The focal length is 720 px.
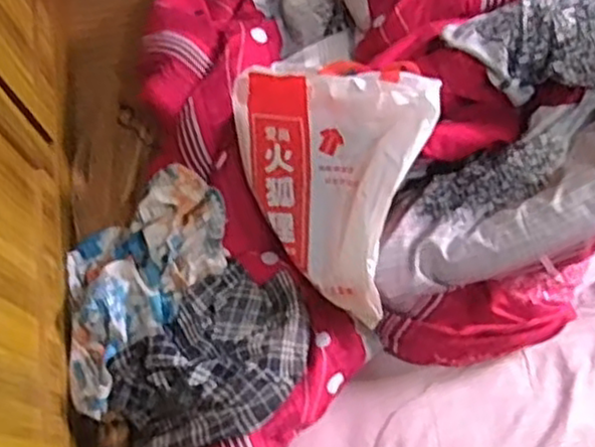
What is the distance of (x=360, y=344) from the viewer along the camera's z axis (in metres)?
1.105

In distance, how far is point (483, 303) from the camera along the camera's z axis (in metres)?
1.096

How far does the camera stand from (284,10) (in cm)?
133.0

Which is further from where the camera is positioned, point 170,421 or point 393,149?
point 170,421

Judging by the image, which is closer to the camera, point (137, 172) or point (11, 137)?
point (11, 137)

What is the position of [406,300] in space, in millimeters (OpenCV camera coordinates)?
(162, 114, 1057)

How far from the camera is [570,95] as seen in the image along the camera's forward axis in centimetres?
103.0

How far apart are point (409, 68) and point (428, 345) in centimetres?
42.4

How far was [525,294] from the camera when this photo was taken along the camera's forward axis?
1078 millimetres

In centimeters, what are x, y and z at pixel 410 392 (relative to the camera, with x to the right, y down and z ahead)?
(18.6, 27.7, 116.9)

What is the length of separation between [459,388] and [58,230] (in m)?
0.717

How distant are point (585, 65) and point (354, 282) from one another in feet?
1.442

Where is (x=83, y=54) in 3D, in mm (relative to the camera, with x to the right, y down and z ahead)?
(-407, -322, 1389)

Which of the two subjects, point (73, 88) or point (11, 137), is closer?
point (11, 137)

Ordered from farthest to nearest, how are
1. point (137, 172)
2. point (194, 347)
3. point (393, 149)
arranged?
point (137, 172) > point (194, 347) > point (393, 149)

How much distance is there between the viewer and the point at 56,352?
1129mm

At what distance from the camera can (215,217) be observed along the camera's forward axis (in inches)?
44.93

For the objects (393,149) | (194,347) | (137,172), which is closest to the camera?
(393,149)

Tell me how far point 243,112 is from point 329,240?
9.19 inches

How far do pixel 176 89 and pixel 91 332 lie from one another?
0.422 metres

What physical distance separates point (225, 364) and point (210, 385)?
0.036 metres

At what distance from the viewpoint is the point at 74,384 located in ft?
3.728

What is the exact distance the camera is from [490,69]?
3.248ft
